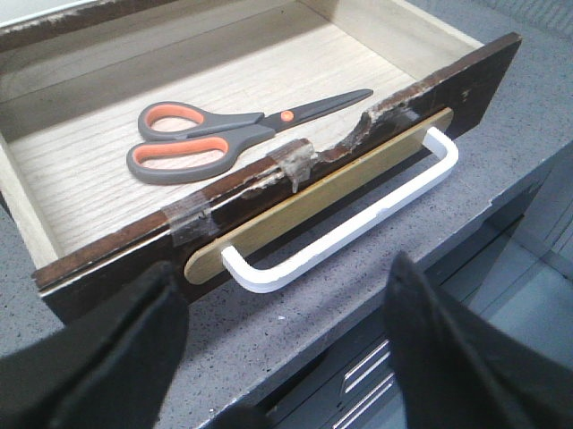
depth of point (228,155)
12 inches
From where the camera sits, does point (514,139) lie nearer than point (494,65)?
no
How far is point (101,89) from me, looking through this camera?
14 inches
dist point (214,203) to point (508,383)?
6 inches
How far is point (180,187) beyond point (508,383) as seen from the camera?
9 inches
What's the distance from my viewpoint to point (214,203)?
8 inches
